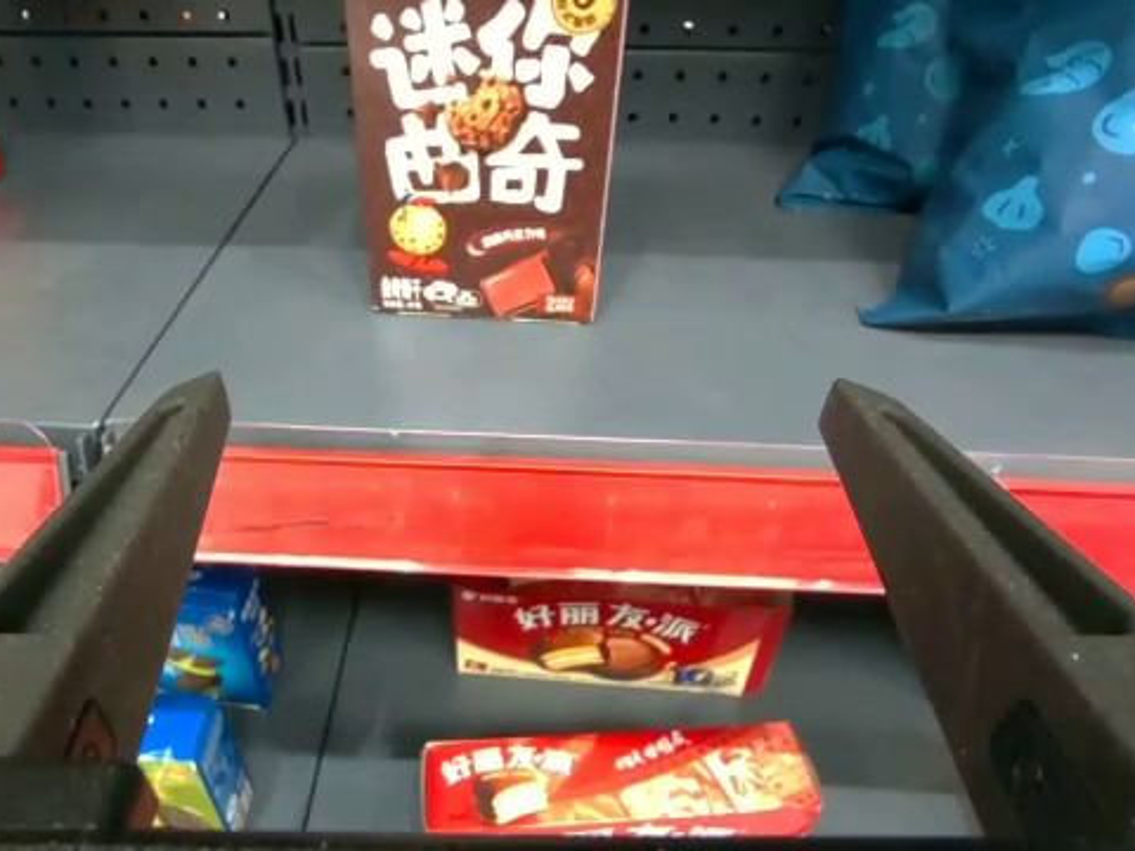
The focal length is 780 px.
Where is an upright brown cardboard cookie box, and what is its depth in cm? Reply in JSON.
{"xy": [485, 154], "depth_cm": 28.1}
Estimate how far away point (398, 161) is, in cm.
28.4
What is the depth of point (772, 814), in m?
0.48
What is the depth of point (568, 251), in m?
0.31
